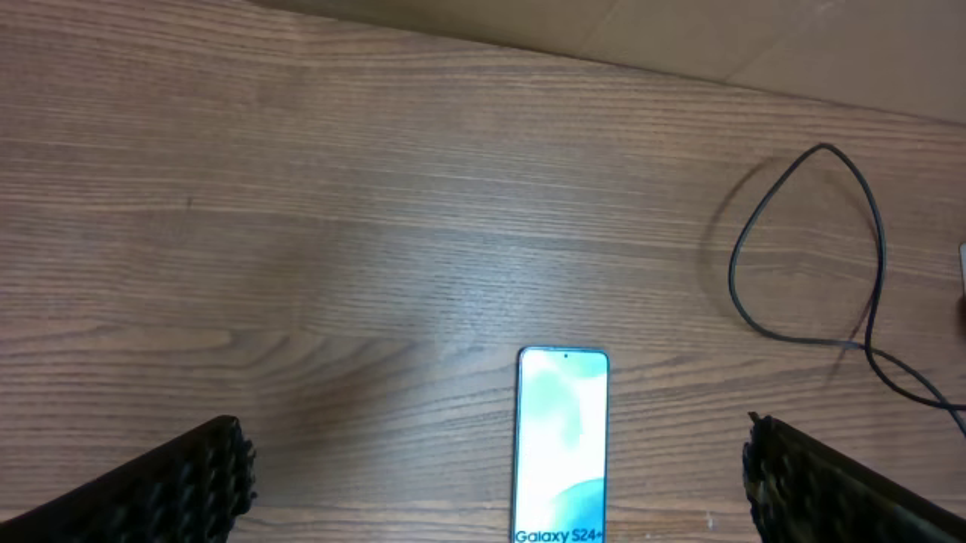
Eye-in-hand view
- hand lateral shift for the phone at x=562, y=382: Right 62mm
- forward distance from the gripper tips along the approach axis to the phone at x=562, y=382: 242mm
